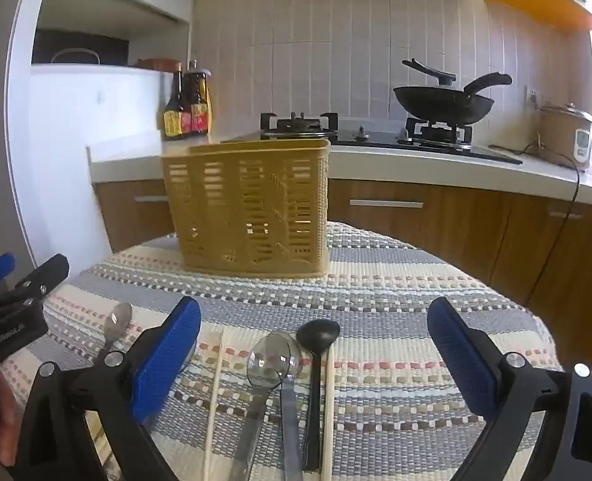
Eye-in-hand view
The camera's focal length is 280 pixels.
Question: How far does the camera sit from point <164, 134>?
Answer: 85 cm

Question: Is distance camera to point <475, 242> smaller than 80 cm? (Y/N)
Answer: Y

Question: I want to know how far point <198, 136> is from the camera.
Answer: 90 cm

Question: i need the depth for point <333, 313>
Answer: 28 cm

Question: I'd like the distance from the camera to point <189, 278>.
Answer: 32 cm

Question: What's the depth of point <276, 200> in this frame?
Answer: 28 cm

